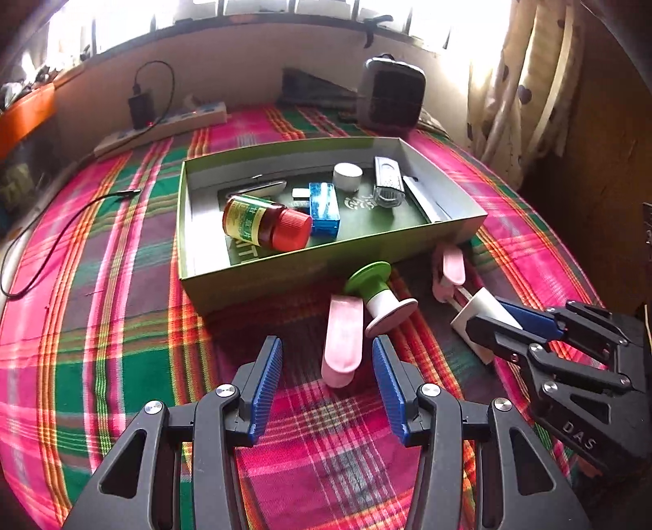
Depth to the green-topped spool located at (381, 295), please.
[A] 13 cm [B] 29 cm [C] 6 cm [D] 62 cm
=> A
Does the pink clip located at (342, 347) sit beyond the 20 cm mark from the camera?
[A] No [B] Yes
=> A
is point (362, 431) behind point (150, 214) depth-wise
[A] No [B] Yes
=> A
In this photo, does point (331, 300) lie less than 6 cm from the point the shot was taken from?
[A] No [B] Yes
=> A
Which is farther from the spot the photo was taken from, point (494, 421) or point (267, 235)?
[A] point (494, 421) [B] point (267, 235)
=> B
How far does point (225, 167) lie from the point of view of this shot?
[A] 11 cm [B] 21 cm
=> B
